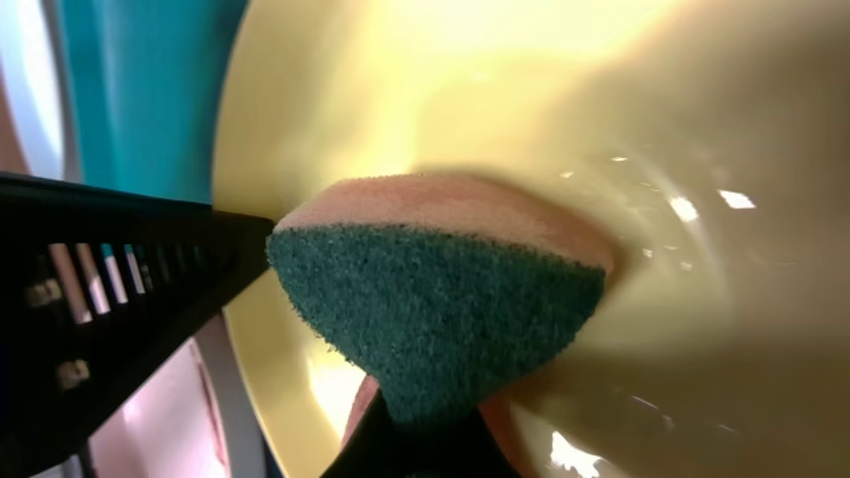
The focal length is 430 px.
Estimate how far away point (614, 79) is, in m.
0.075
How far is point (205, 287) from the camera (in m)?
0.126
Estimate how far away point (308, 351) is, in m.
0.150
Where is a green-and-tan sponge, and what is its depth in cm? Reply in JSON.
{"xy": [441, 272], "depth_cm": 6.7}
